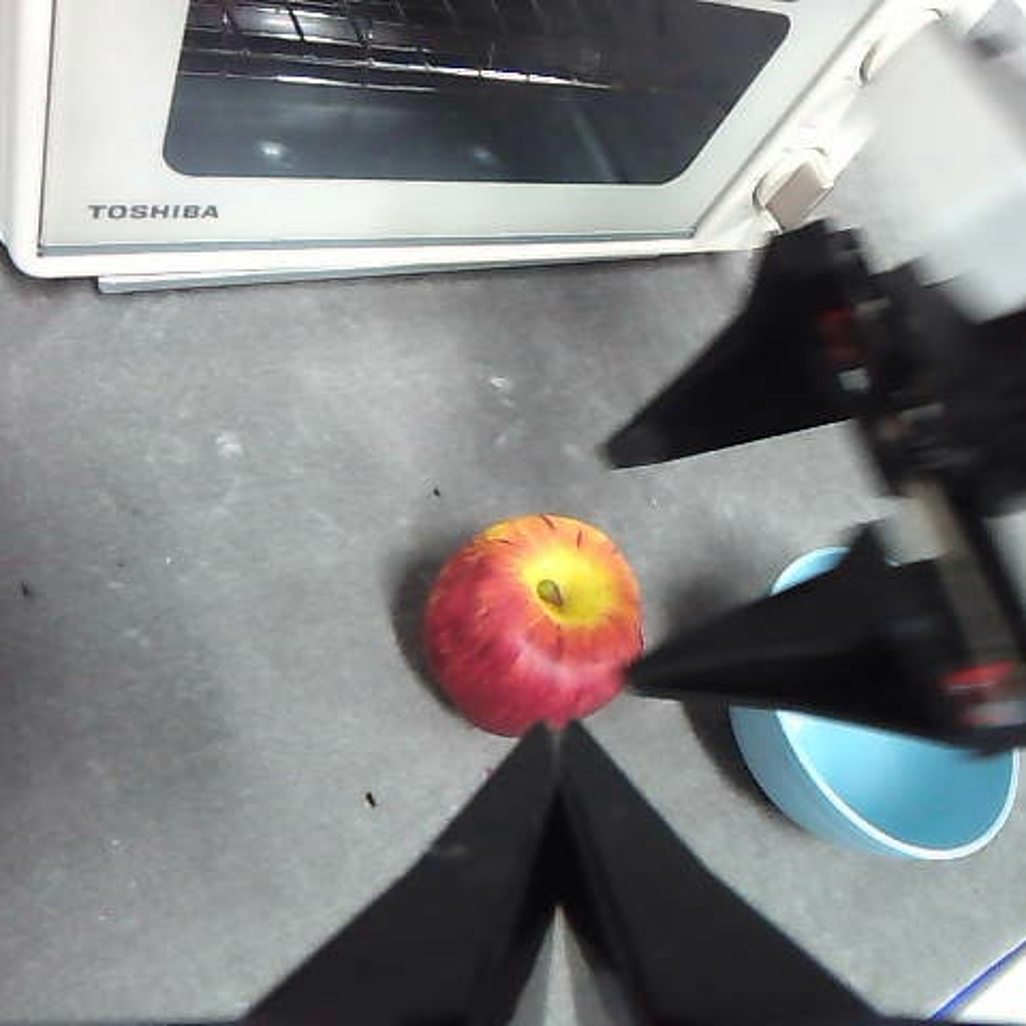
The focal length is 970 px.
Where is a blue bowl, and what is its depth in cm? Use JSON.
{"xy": [888, 791], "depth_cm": 39.2}
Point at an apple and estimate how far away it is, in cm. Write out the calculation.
Location: (535, 608)
Edges: (427, 645), (640, 600)
Size in the image = sqrt((640 - 427)**2 + (645 - 600)**2) = 218 px
Physical size ~ 7.2 cm
Distance = focal length * physical size / size in the image = 970 * 7.2 / 218 = 32.0 cm
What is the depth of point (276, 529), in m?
0.35
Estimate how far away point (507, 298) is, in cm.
46.1
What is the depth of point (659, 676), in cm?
28.1
